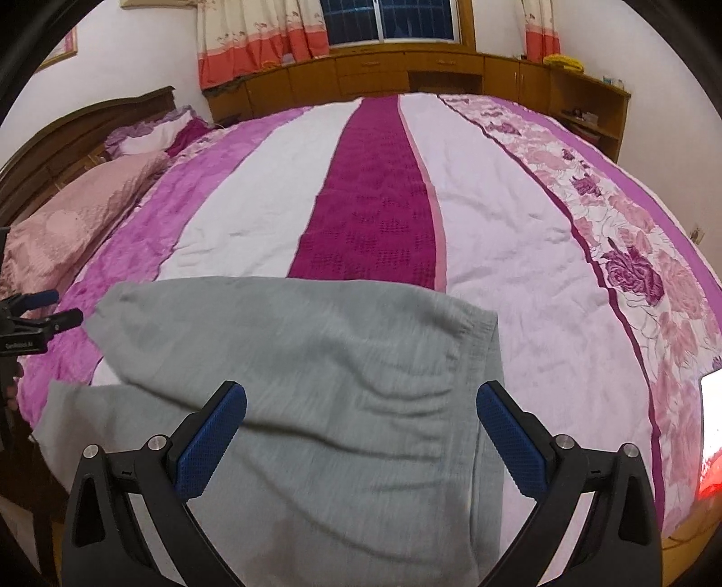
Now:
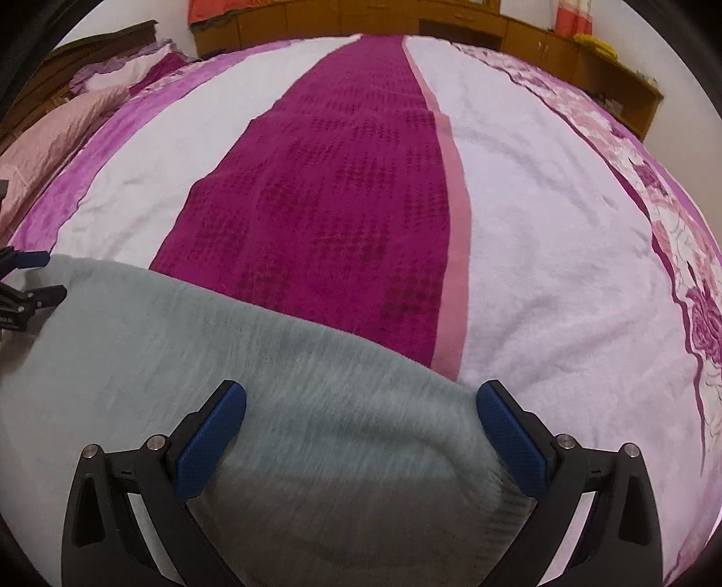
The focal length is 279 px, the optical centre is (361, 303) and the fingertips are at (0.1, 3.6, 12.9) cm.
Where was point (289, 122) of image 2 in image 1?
[342, 197]
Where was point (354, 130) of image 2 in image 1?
[383, 204]
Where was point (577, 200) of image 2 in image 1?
[510, 223]
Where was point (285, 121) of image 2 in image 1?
[339, 197]
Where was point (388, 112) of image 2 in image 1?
[400, 188]
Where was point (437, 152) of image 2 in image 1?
[429, 212]
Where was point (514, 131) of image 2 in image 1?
[476, 186]
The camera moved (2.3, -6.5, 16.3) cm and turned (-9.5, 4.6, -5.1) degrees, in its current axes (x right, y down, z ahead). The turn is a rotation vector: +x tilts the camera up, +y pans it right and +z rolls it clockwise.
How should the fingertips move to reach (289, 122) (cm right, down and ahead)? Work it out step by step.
In image 1: (342, 197)
Lens distortion: too large to triangulate
Estimated depth ~ 21.2 cm
Right of the camera ~ -6.7 cm
Down from the camera ~ -16.8 cm
From the fingertips = (right, down, depth) - fingertips = (-6.7, -16.8, 21.2) - (0.1, 3.6, 12.9) = (-6.8, -20.4, 8.3) cm
Would the fingertips close on that exact spot? no
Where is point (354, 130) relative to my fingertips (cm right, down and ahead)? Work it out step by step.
In image 1: (383, 204)
Lens distortion: too large to triangulate
Estimated depth ~ 19.0 cm
Right of the camera ~ -0.5 cm
Down from the camera ~ -13.7 cm
From the fingertips = (right, down, depth) - fingertips = (-0.5, -13.7, 19.0) - (0.1, 3.6, 12.9) = (-0.6, -17.3, 6.1) cm
Would the fingertips close on that exact spot? no
